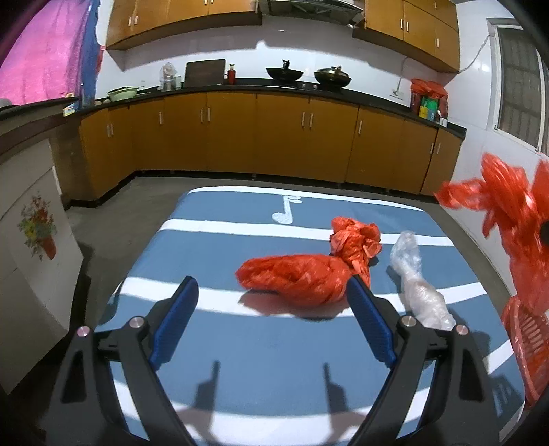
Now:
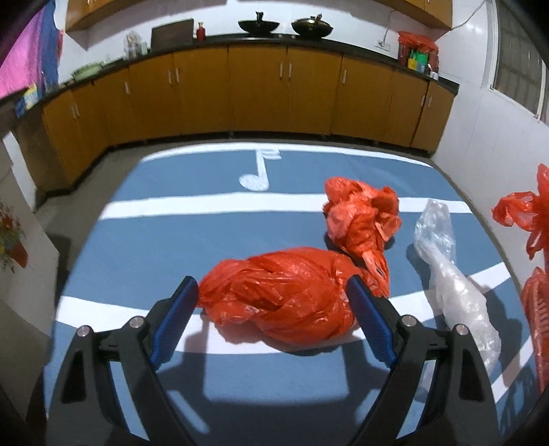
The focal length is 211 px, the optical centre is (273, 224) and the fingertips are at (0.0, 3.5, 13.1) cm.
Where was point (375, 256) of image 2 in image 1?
[360, 264]
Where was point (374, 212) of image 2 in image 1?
[361, 237]
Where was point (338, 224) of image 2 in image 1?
[337, 243]
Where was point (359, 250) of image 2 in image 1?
[350, 259]
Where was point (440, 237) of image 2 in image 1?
[409, 256]
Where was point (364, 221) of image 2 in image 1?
[354, 241]
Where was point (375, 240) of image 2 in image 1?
[362, 256]
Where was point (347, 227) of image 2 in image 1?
[342, 244]
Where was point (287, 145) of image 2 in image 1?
[306, 193]
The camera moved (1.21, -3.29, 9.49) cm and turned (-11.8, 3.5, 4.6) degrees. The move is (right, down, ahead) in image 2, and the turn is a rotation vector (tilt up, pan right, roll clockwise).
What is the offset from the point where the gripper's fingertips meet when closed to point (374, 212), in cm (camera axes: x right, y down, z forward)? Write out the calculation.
In image 1: (361, 237)
Lens distortion: small
Without the rotation = (361, 237) rotated by (11.8, -3.5, -4.6) degrees = (346, 187)
Disparity in x = 346 - 374 = -28 px
Pixels from centre = 346 - 273 = 73 px
Depth = (focal length * move right - pixels from centre * move ahead) / disparity = (211 * 1.21 - 73 * 9.49) / (-28) = (255.31 - 692.77) / (-28) = -437.46 / (-28) = 15.6 cm
Right of the camera ≈ 8.2 cm
Down from the camera ≈ -0.9 cm
Offset = (right, down, depth) - fingertips = (8.2, -0.9, 15.6) - (0.0, 3.5, 13.1) = (8.2, -4.4, 2.5) cm
Is that point where the fingertips would close? no
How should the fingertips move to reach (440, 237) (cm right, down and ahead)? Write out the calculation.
In image 1: (409, 256)
Lens distortion: too large to triangulate
Estimated depth ≈ 14.5 cm
Right of the camera ≈ 14.9 cm
Down from the camera ≈ 1.2 cm
Offset = (right, down, depth) - fingertips = (14.9, 1.2, 14.5) - (0.0, 3.5, 13.1) = (14.9, -2.3, 1.4) cm
Is that point where the fingertips would close? no
